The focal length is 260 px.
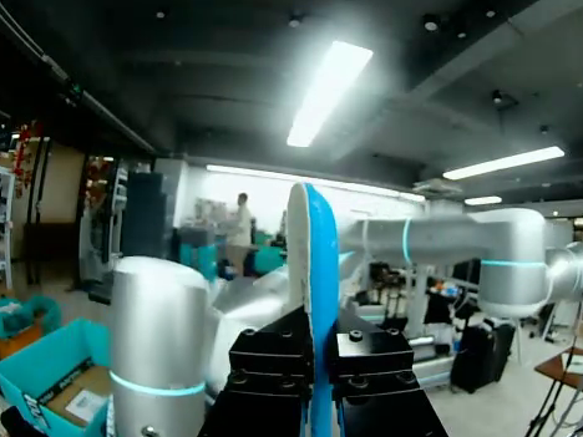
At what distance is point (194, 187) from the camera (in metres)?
5.358

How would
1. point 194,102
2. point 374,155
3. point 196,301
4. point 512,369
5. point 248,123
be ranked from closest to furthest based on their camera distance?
point 196,301, point 512,369, point 194,102, point 248,123, point 374,155

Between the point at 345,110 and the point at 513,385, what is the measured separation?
12.833 ft

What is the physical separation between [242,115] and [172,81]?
1373mm

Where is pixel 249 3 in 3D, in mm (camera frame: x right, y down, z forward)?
(-462, -1969, 1802)

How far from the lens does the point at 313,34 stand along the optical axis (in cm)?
214.8

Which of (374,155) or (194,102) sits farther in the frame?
(374,155)

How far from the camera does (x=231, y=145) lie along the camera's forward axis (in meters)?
5.245

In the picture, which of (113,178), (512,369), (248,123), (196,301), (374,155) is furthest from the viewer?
(374,155)

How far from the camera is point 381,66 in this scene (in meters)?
2.413

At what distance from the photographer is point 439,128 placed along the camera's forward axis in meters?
3.299

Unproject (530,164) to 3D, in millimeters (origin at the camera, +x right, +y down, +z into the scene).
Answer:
(4313, -998, 3263)

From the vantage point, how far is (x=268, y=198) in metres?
5.443

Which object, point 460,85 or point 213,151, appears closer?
point 460,85

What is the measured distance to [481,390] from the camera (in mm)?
1398

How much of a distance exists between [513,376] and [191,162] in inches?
251.25

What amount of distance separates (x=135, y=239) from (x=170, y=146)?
419.9cm

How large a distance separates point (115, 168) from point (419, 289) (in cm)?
446.4

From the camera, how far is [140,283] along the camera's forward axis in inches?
7.68

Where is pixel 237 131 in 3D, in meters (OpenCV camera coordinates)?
(-1.107, -1.718, 4.971)

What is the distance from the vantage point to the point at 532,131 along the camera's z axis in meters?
2.545

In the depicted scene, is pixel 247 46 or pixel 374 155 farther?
pixel 374 155

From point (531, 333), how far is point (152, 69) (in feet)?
21.201
